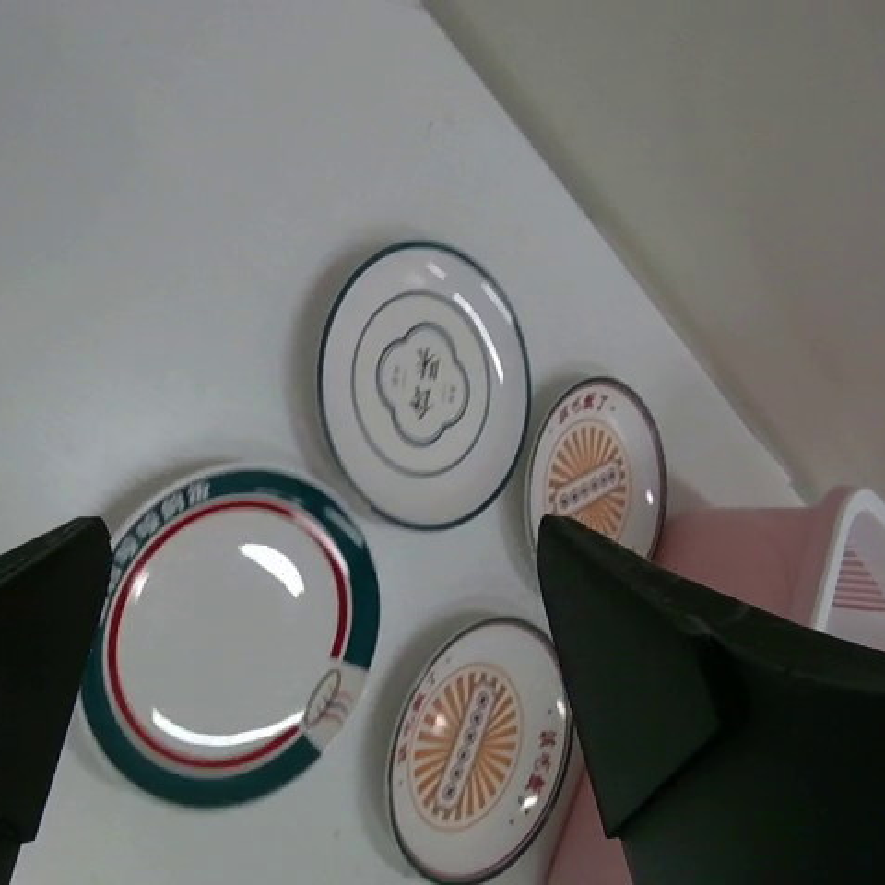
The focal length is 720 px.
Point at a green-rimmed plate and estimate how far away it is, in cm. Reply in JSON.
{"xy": [233, 655], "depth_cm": 38.6}
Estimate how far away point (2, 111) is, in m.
0.319
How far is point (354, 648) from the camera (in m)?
0.425
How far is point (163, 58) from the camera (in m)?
0.362
